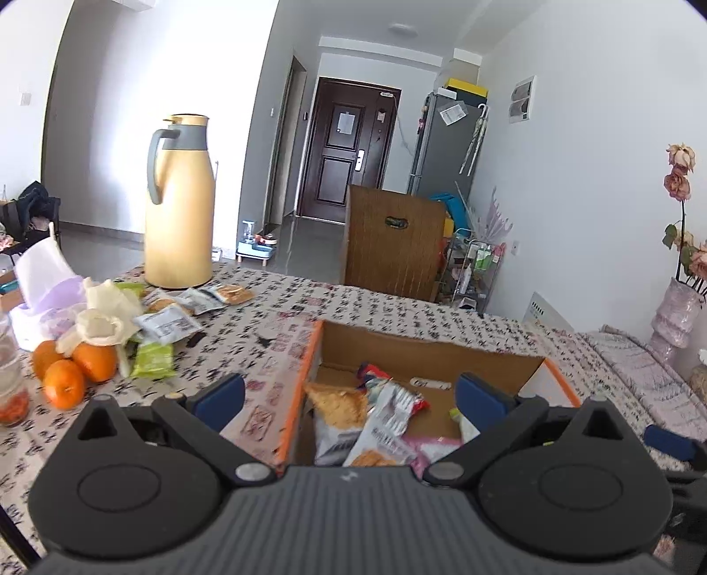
1. How far would I have to move to get from the grey-white packet @ 170,325 to the green sachet @ 153,359 in a straight line in mm?
approx. 61 mm
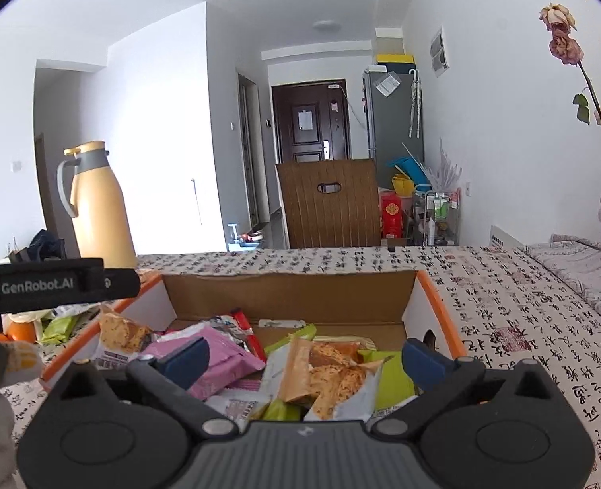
2. How far would I have to move to get from the point at 76,212 to the point at 269,171 in a straight line in mm?
approx. 3973 mm
